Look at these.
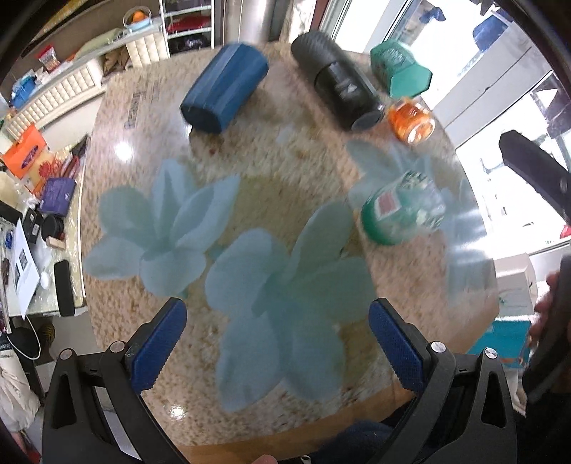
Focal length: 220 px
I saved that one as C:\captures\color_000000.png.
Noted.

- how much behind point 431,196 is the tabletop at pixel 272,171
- 6.8 cm.
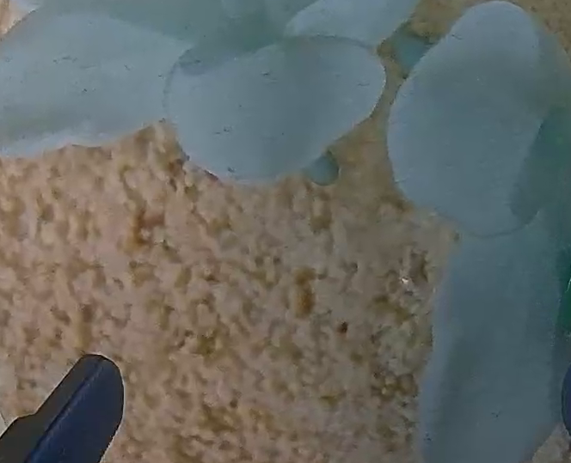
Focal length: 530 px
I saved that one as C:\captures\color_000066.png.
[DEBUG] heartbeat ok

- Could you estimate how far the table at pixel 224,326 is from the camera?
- 16.3 cm.
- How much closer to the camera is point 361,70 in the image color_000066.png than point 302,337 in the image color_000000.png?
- 3.1 cm.
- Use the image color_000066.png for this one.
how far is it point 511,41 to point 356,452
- 15.9 cm.
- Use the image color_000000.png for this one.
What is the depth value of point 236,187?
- 22.4 cm.
